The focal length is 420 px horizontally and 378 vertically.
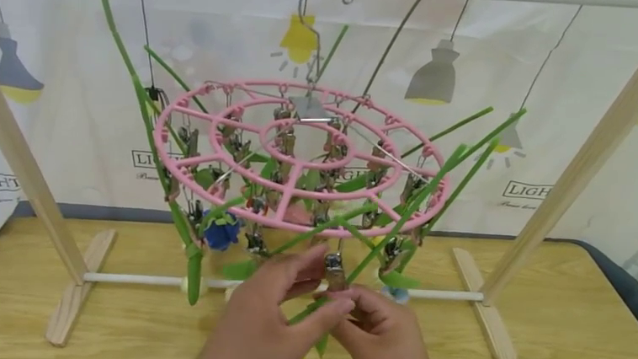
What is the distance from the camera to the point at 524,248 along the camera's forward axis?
54.1 cm

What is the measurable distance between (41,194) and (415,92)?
49.8 centimetres

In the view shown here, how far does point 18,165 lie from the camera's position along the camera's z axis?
42.6 cm

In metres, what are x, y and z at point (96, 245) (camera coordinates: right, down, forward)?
(-0.351, 0.115, 0.631)

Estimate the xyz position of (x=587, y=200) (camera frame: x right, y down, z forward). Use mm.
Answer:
(443, 42, 742)

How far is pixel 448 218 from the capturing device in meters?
0.734

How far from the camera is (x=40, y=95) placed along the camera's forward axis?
0.525m

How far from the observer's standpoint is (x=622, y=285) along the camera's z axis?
0.691m

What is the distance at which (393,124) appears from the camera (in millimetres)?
518

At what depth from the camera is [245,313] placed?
295 millimetres

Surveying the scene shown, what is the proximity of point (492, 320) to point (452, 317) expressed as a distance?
52 mm

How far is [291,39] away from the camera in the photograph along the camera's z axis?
0.554 m

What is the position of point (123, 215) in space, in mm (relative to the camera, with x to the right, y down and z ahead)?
(-321, 65, 666)

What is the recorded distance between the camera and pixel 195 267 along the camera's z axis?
42.2cm
